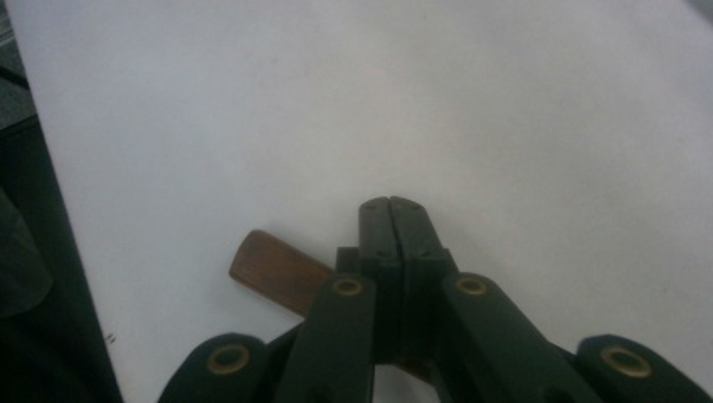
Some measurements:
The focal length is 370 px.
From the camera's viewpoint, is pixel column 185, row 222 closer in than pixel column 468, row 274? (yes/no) no
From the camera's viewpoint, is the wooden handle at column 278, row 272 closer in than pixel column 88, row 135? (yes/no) yes
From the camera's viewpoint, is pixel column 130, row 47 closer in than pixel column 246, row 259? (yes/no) no
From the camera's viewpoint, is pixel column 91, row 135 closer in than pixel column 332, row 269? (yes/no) no
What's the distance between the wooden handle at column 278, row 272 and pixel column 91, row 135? approximately 0.098m
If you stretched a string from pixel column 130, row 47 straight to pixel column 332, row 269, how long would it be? approximately 0.124m
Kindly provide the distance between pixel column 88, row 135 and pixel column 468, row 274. approximately 0.142m
